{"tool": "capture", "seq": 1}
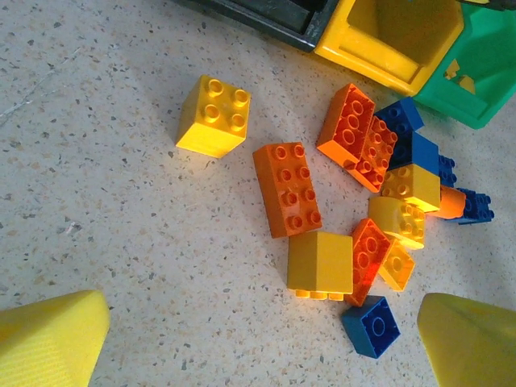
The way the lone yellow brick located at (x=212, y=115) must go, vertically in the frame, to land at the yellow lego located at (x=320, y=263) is down.
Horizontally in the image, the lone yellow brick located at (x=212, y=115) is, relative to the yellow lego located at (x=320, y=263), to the left.
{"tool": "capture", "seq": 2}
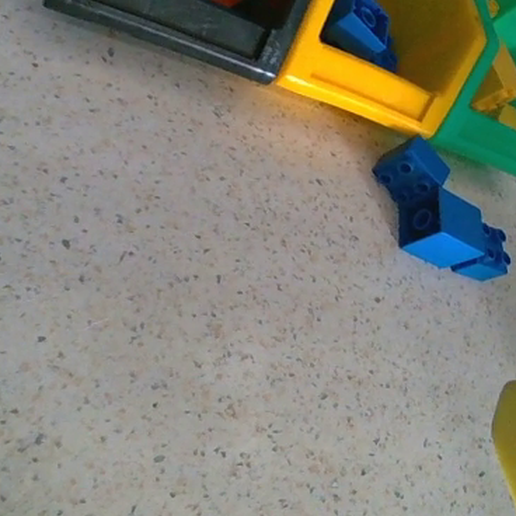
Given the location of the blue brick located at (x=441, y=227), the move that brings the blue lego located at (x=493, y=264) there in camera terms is 4.8 centimeters to the left, 2.5 centimeters up and 3.4 centimeters back.
